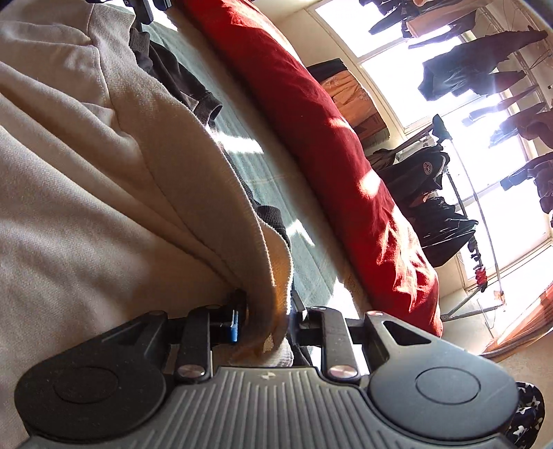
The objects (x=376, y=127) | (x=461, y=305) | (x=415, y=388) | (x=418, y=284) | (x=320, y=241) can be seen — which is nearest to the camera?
(x=415, y=388)

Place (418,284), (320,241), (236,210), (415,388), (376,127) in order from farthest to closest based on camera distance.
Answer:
(376,127)
(418,284)
(320,241)
(236,210)
(415,388)

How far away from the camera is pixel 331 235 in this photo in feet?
1.64

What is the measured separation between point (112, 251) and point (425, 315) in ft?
2.09

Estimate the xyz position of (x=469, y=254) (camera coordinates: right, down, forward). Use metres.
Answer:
(1.726, 0.145, 1.710)

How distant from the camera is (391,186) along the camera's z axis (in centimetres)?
115.0

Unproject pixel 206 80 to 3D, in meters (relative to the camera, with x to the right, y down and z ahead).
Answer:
(-0.096, -0.246, 0.343)

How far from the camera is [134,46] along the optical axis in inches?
6.74

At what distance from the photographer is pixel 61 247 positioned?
0.07 metres

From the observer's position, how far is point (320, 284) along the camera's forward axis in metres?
0.35

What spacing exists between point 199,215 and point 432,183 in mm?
1436

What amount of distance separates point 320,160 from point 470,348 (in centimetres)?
173.1

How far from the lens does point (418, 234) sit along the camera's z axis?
1683mm

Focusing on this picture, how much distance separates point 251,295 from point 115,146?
0.298ft

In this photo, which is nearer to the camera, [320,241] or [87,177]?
[87,177]

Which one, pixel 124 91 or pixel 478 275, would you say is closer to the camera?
pixel 124 91

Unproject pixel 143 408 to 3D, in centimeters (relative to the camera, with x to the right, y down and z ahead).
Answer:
(-2.6, 3.5, 4.0)

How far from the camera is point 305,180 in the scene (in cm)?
50.9

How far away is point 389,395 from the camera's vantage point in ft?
0.14

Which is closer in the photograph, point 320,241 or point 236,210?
point 236,210

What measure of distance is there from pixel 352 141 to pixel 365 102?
1.12 metres

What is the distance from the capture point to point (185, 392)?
48mm

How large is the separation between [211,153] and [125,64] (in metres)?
0.11
